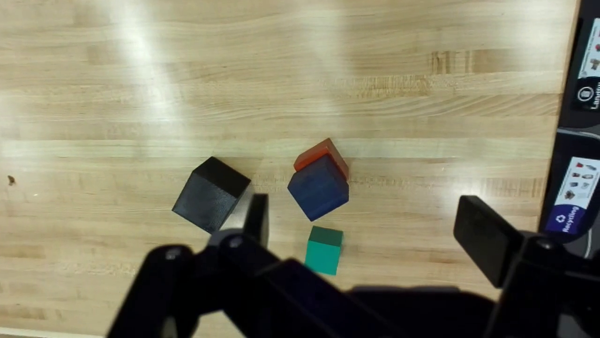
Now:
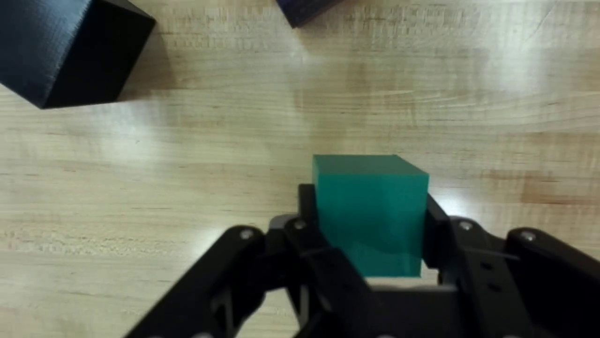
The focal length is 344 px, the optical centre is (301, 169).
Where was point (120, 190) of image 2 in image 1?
hidden
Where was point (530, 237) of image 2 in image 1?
on the gripper
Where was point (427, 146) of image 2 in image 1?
[382, 236]
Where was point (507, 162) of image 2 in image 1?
[422, 244]
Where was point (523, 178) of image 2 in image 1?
[430, 251]
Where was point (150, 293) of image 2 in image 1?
hidden
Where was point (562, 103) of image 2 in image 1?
[446, 219]
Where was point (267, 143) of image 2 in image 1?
[304, 233]
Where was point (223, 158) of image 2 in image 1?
[282, 239]
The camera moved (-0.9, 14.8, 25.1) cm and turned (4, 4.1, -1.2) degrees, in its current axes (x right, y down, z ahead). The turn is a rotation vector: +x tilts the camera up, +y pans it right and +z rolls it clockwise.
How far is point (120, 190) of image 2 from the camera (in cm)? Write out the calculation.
In image 1: hidden, so can't triangulate
Estimated depth: about 26.7 cm
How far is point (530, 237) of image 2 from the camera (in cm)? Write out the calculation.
In image 1: it moves with the camera, so can't triangulate
Estimated depth: about 11.5 cm
